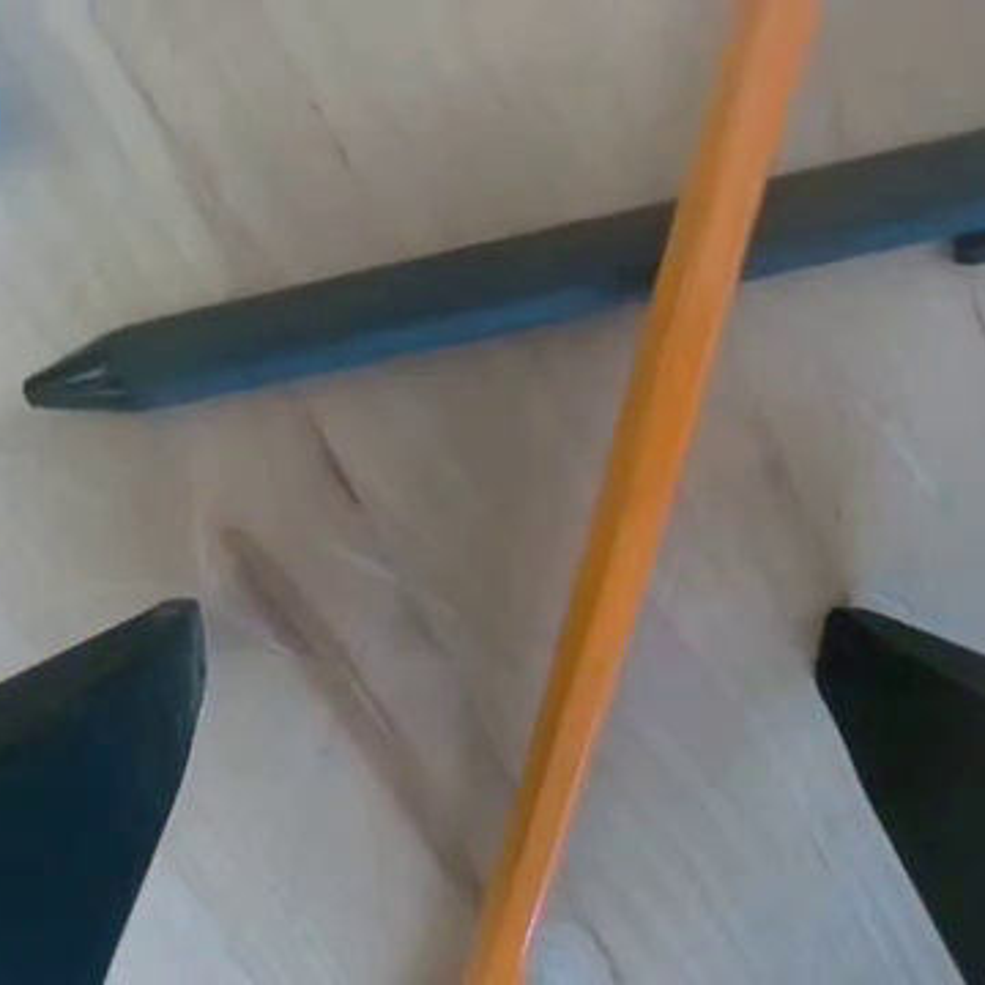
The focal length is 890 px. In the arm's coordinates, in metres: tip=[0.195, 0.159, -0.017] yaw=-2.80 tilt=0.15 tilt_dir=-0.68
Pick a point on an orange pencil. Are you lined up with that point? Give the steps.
Orange pencil: at (636, 521)
Where the gripper would land: (520, 641)
Gap right in the picture ≈ 0.011 m
Gap up in the picture ≈ 0.021 m
Picture right, in the arm's axes = (cos(yaw), sin(yaw)) = (cos(-2.80), sin(-2.80)) = (-0.942, -0.335)
Picture up, in the arm's axes = (-sin(yaw), cos(yaw)) = (0.335, -0.942)
Move = gap right × picture right + gap up × picture up = 0.011 × (-0.942, -0.335) + 0.021 × (0.335, -0.942) = (-0.003, -0.023) m
New position = tip + move = (0.195, 0.159) + (-0.003, -0.023) = (0.192, 0.136) m
Distance to move = √((-0.003)² + (-0.023)²) = 0.023 m
Lined up (within 0.02 m)? 0.023 ≥ 0.02, so no
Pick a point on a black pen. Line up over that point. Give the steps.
Black pen: at (466, 285)
Where the gripper would land: (520, 641)
Gap right in the picture ≈ -0.007 m
Gap up in the picture ≈ 0.043 m
Picture right, in the arm's axes = (cos(yaw), sin(yaw)) = (cos(-2.80), sin(-2.80)) = (-0.942, -0.335)
Picture up, in the arm's axes = (-sin(yaw), cos(yaw)) = (0.335, -0.942)
Move = gap right × picture right + gap up × picture up = -0.007 × (-0.942, -0.335) + 0.043 × (0.335, -0.942) = (0.021, -0.038) m
New position = tip + move = (0.195, 0.159) + (0.021, -0.038) = (0.216, 0.121) m
Distance to move = √(0.021² + (-0.038)²) = 0.043 m
Lined up before moving (within 0.02 m)? 0.043 ≥ 0.02, so no
